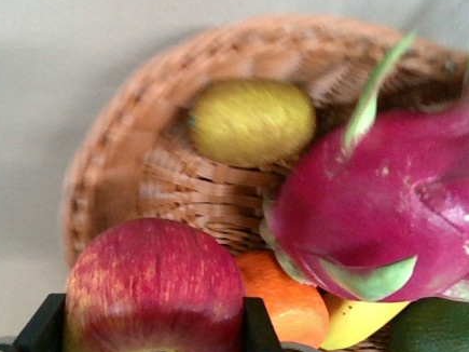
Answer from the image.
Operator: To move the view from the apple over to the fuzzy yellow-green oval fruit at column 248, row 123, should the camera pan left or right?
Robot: right
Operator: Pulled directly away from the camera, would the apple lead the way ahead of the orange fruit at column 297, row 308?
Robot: no
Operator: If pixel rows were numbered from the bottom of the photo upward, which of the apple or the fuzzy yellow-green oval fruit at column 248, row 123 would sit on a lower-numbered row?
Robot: the apple
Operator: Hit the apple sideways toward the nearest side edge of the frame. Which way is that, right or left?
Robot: left
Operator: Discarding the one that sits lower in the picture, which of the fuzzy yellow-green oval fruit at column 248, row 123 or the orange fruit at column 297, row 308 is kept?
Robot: the fuzzy yellow-green oval fruit
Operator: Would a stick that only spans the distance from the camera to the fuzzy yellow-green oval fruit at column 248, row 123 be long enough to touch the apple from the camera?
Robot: yes
